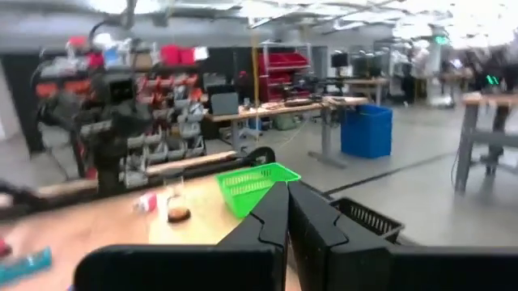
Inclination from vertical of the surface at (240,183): 13 deg
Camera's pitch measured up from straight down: 74 deg
